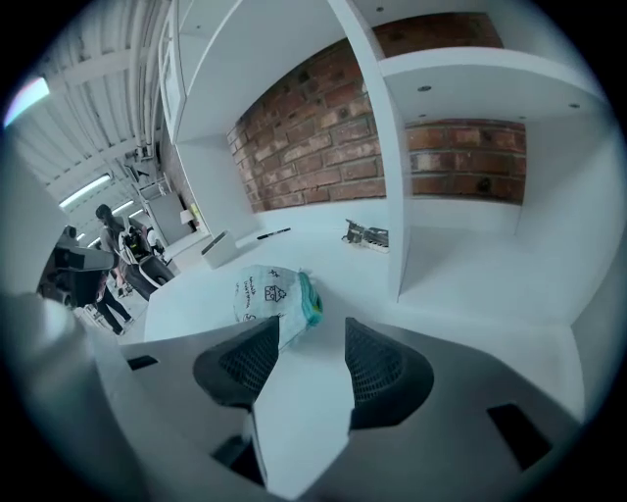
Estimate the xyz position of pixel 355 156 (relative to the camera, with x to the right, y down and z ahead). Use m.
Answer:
(0.126, -0.278, 0.394)

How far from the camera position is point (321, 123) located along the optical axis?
0.39 meters

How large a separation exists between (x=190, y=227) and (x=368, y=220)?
2.89 metres

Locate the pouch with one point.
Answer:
(269, 295)

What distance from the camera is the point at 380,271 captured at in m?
0.24

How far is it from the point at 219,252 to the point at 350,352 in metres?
0.50

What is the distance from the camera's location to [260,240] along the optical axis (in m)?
0.56

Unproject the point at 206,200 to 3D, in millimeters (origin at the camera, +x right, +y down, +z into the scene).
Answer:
(-469, -210, 546)

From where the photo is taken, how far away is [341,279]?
255 mm

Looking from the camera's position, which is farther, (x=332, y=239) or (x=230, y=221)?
(x=230, y=221)

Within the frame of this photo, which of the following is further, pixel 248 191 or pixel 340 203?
pixel 248 191

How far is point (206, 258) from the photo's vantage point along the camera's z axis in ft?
1.37

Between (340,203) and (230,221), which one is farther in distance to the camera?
(230,221)

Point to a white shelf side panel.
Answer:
(387, 177)

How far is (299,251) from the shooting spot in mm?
396

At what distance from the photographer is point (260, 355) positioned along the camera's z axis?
0.237 feet

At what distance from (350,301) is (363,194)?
14.18 inches

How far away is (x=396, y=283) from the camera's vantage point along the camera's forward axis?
0.563ft

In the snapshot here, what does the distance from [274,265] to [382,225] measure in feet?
0.98
